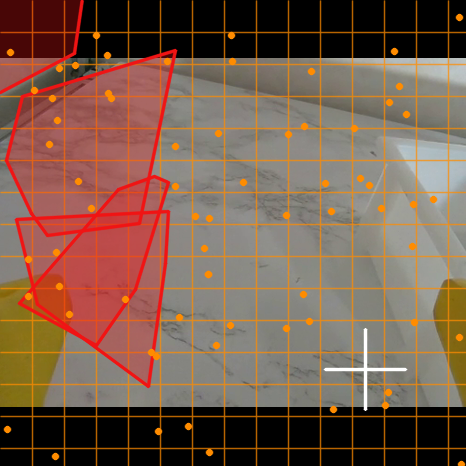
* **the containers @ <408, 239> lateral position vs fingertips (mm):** right: 93
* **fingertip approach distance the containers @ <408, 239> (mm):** 106
